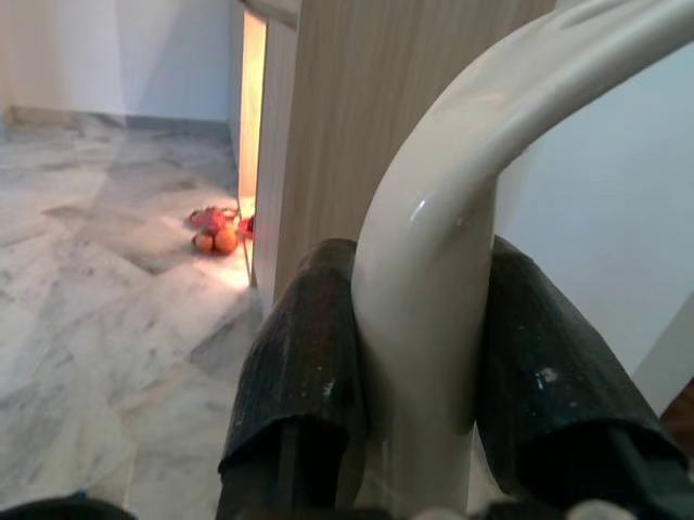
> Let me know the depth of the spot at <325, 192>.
~86.7 centimetres
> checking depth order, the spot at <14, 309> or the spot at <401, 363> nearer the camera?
The spot at <401, 363>
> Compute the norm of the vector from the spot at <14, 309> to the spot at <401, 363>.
~139.2 centimetres
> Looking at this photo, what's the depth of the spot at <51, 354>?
~103.4 centimetres
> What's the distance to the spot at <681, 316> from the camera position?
~60.1 centimetres
